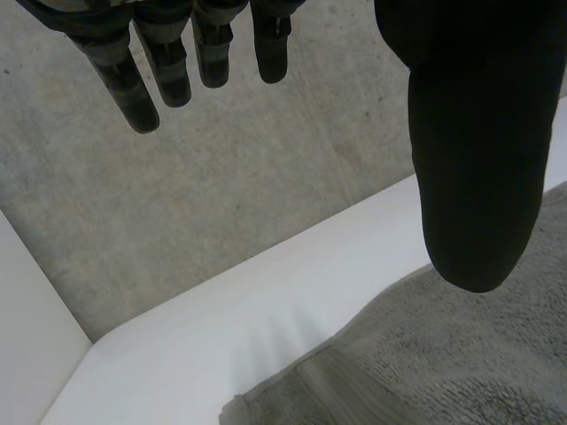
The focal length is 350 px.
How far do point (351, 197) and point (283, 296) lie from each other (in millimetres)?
304

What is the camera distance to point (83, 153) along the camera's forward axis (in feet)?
1.980

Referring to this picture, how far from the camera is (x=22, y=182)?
593 millimetres

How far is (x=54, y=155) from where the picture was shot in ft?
1.955

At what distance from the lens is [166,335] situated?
523 mm

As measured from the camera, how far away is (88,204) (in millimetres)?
617

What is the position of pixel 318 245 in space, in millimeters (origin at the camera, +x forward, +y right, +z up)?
(590, 58, -51)

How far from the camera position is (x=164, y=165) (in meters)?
0.630

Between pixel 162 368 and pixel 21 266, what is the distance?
12.57 inches

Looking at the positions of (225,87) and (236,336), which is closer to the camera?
(236,336)

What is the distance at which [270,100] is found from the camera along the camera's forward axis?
0.647 meters

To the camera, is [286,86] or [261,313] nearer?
[261,313]

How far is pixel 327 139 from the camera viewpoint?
0.679 metres

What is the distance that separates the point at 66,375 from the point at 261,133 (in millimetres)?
511

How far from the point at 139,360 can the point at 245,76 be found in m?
0.499

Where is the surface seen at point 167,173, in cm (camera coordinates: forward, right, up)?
(63.4, -21.3, 7.6)
